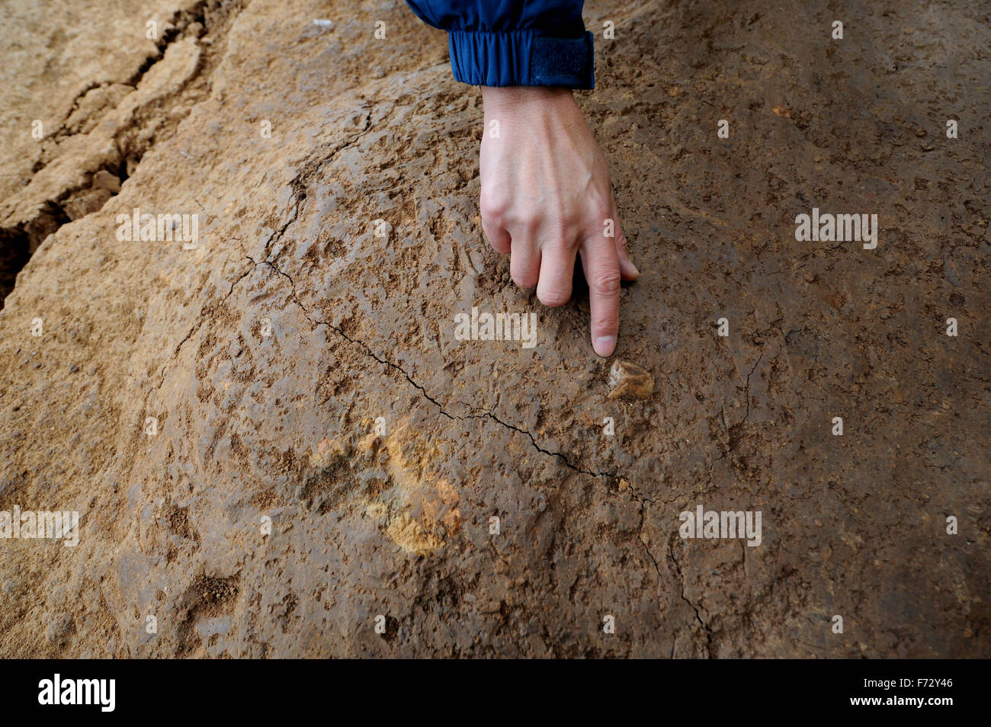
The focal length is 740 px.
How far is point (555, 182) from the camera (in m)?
0.485
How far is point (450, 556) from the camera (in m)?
0.502
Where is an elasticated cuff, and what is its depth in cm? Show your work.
Location: (521, 59)
Edges: (451, 55), (594, 63)
Span in pixels = √((594 - 451)² + (63 - 55)²) = 143 px
Physical span ≈ 9.5 cm
Distance from the camera = focal length · physical span / span in pixels = 740 · 9.5 / 143 = 49.2 cm
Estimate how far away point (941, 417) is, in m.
0.545
